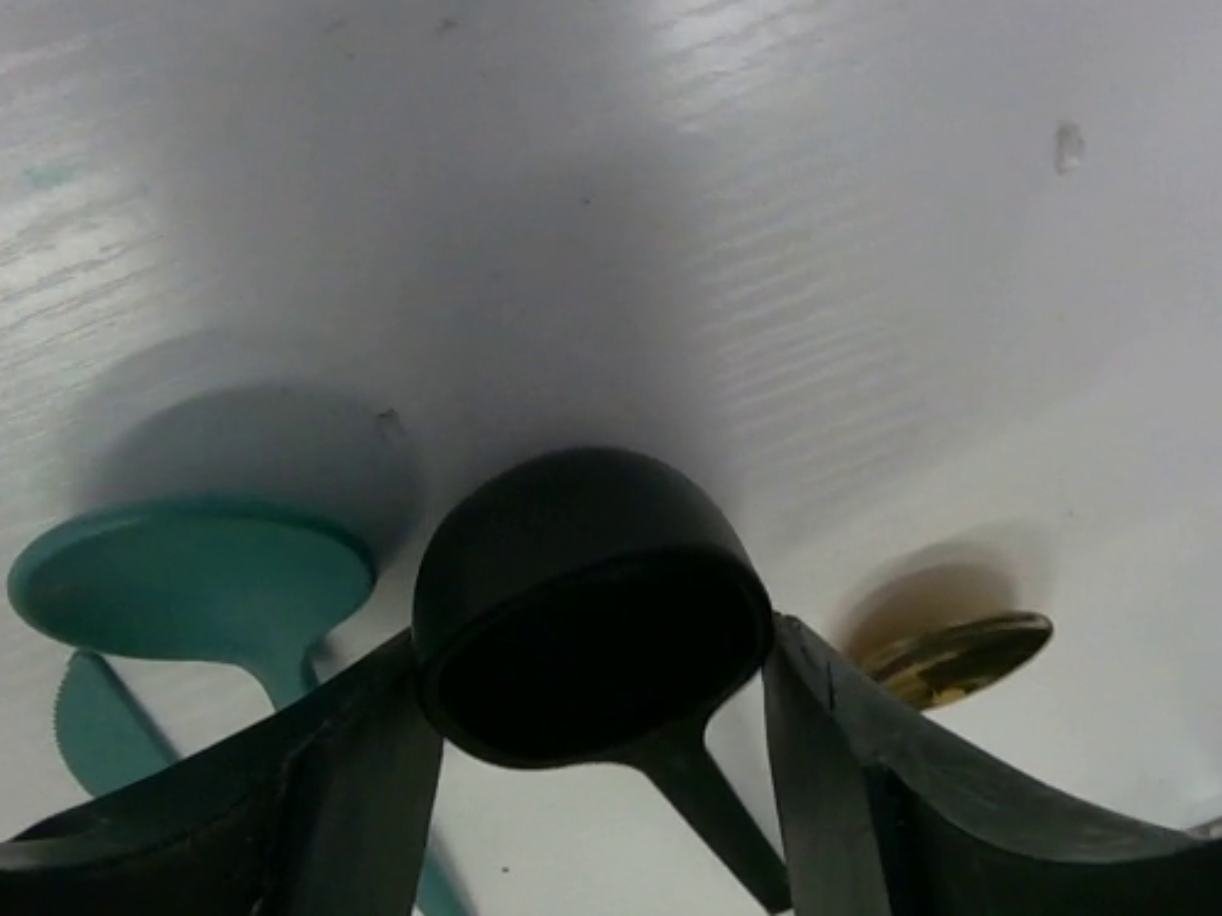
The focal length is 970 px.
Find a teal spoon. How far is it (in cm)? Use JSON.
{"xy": [211, 579], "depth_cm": 12.2}
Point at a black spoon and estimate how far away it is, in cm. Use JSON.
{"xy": [593, 603], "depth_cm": 13.9}
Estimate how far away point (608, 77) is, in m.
0.101
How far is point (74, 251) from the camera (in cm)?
10.0
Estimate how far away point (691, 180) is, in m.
0.111
